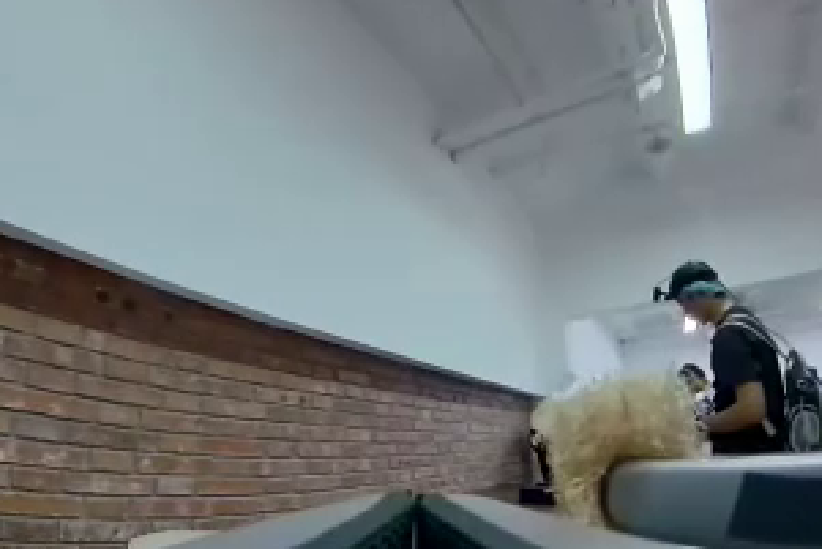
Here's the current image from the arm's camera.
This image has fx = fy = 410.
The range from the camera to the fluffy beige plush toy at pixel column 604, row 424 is 5 inches.
